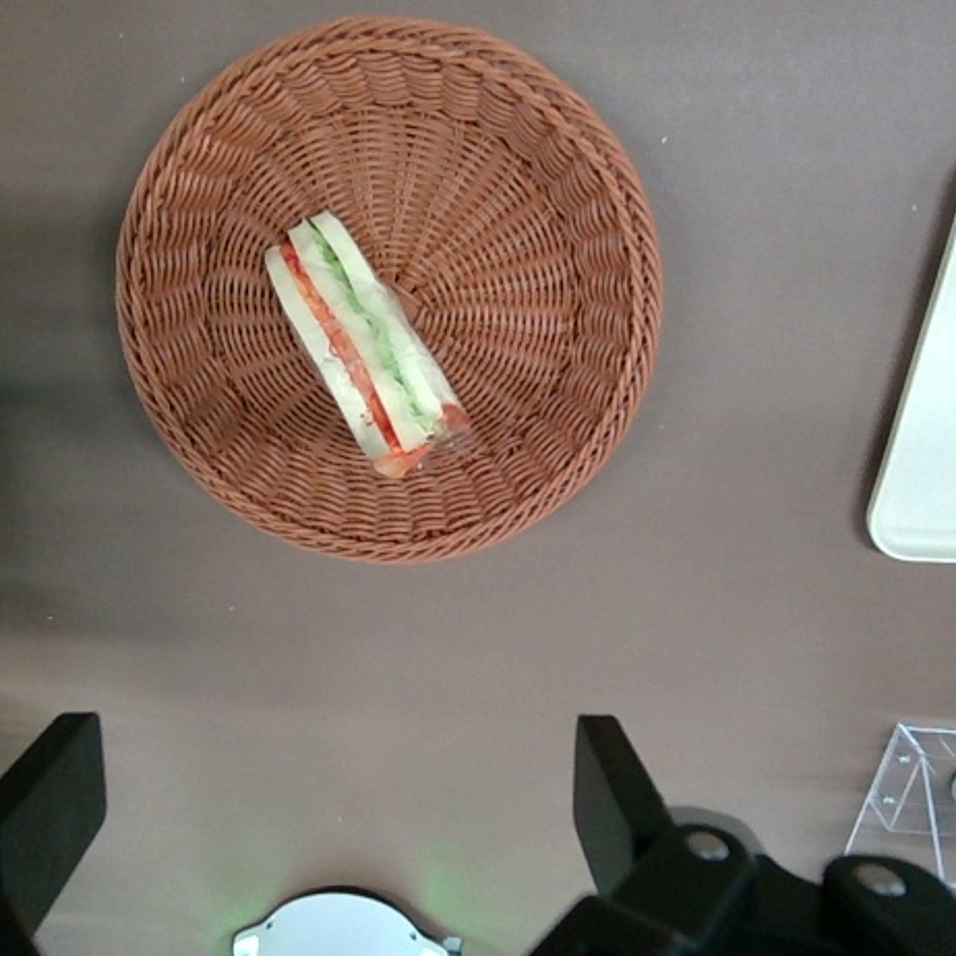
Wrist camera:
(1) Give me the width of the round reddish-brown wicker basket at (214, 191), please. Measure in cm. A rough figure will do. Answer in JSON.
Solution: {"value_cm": 29}
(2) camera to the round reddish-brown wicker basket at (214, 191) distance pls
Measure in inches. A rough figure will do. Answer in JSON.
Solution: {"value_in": 17}
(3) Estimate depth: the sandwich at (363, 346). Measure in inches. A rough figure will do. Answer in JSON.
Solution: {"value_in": 16}
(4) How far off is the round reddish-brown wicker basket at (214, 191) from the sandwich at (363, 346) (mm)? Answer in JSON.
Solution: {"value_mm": 131}
